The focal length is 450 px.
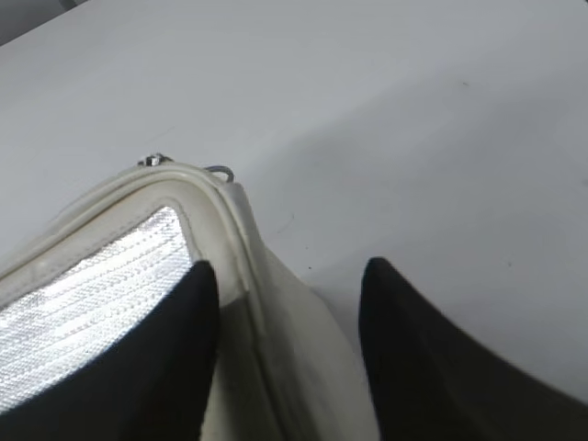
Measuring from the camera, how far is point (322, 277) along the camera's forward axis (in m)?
0.256

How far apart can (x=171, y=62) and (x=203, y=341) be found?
36.7 centimetres

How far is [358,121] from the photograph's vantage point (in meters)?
0.309

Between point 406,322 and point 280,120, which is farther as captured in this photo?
point 280,120

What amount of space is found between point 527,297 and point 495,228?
0.129 ft

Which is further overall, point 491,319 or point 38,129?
point 38,129

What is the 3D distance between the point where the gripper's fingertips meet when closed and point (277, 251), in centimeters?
15.1

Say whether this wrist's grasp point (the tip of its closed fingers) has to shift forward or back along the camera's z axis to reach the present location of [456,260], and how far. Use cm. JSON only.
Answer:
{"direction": "forward", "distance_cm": 11.9}

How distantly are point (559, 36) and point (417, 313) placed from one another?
0.285m

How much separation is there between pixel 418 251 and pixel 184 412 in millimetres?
185

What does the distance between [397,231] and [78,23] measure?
454 mm

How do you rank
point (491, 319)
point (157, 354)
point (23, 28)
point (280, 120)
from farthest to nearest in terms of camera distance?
point (23, 28) → point (280, 120) → point (491, 319) → point (157, 354)

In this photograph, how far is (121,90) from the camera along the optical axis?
1.364 ft

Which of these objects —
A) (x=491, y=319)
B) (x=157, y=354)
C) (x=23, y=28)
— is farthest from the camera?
(x=23, y=28)

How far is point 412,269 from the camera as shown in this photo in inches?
9.63

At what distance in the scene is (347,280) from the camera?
0.823 feet

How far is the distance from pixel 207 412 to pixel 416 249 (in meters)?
0.167

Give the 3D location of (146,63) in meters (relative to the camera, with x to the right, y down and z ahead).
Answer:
(-0.141, -0.132, 0.427)

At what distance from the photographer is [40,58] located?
50.0 centimetres

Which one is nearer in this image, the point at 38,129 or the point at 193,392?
the point at 193,392

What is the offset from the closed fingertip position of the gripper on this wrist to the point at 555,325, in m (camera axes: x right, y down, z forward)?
(0.120, 0.031, 0.088)

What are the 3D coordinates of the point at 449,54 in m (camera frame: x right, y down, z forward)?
(0.107, -0.104, 0.315)

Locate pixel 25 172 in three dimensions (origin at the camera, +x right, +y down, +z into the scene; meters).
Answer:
(-0.235, -0.027, 0.395)

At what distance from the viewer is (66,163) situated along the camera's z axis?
1.255 ft

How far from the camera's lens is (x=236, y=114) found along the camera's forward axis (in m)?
0.350

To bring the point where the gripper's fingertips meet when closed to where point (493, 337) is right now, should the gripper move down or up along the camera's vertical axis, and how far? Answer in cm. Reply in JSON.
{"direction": "down", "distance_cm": 3.8}

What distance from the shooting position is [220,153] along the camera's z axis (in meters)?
0.330
